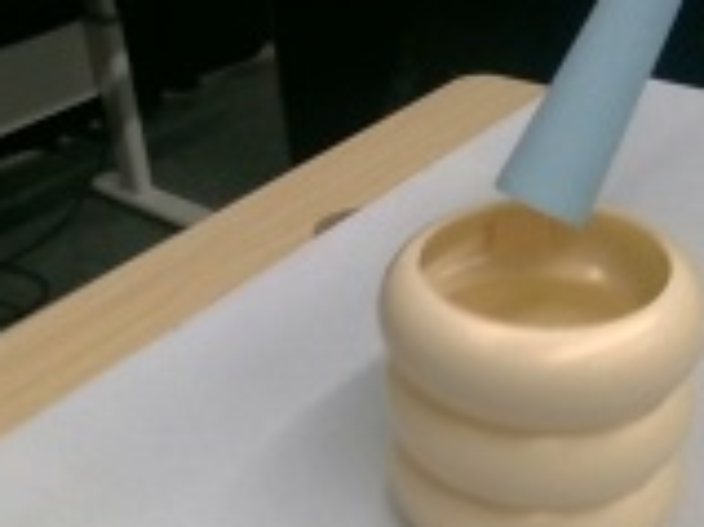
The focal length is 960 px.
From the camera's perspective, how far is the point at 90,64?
1919mm

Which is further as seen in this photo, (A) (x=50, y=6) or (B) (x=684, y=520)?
(A) (x=50, y=6)

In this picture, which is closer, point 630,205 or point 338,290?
point 338,290

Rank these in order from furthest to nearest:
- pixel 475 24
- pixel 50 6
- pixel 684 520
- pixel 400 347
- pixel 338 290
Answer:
pixel 50 6, pixel 475 24, pixel 338 290, pixel 684 520, pixel 400 347

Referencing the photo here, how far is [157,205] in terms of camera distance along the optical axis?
1.997 m

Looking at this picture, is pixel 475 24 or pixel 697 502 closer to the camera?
pixel 697 502

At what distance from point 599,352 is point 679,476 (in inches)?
3.51

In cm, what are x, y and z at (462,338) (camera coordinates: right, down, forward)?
(3.2, 2.2, 27.8)

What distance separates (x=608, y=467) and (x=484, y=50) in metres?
0.945

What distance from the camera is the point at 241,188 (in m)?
2.084

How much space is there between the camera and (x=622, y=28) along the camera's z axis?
0.298 metres

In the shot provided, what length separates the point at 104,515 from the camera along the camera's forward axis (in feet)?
1.162

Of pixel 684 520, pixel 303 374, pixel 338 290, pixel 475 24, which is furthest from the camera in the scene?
pixel 475 24

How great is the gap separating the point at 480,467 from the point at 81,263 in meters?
1.657

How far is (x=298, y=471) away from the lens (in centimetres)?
36.9

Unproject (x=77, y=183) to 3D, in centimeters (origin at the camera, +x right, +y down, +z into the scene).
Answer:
(-60.8, -17.4, 213.7)

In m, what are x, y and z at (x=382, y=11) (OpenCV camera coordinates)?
(0.048, -0.392, 1.545)

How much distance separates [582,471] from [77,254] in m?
1.699

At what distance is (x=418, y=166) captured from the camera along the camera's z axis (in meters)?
0.636

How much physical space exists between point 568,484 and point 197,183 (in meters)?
1.880

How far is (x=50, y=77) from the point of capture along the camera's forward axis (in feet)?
6.090

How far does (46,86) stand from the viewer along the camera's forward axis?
1854 mm

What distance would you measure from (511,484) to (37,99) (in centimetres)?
172.4
